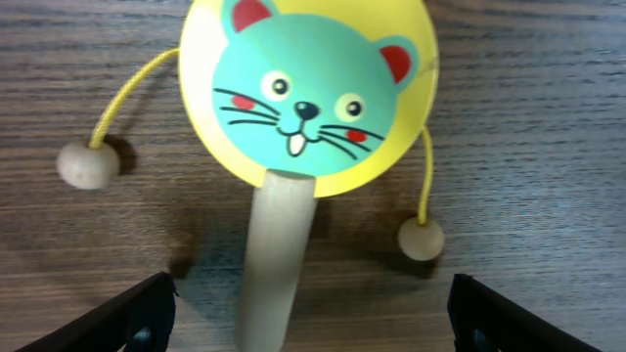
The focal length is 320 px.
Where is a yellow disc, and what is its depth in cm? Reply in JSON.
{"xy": [309, 72], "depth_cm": 6.2}
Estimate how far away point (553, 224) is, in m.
0.093
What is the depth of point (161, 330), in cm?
8.8
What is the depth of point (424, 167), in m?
0.083
